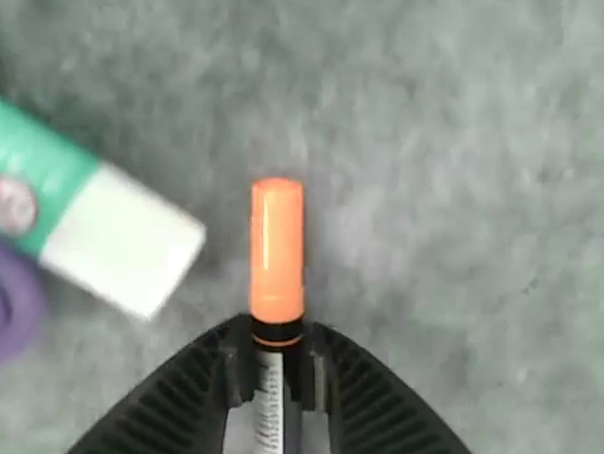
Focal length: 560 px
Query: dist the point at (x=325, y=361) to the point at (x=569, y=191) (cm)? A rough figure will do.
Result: 6
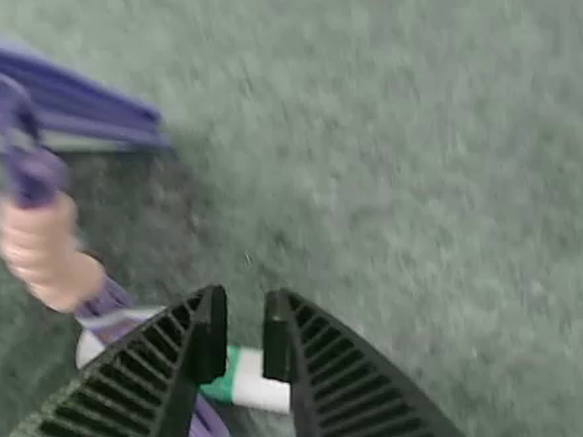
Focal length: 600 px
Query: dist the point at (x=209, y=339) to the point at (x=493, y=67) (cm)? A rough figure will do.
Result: 28
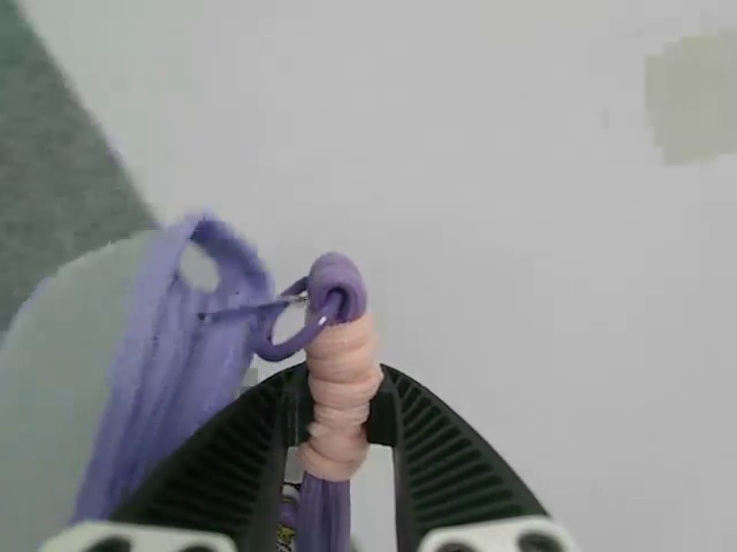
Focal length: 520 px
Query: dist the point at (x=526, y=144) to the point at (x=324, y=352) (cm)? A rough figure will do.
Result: 31
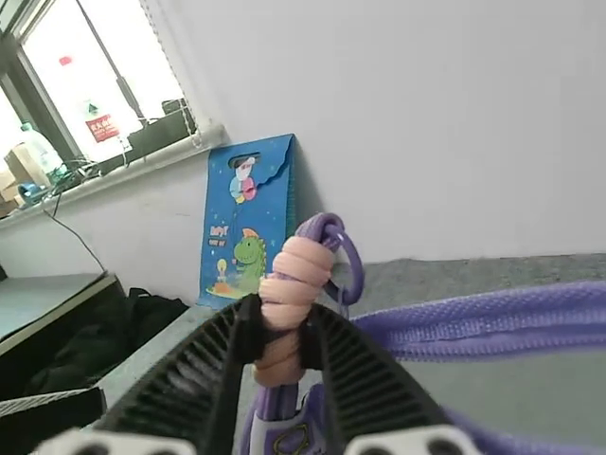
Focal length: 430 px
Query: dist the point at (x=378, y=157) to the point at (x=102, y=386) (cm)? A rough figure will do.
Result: 52
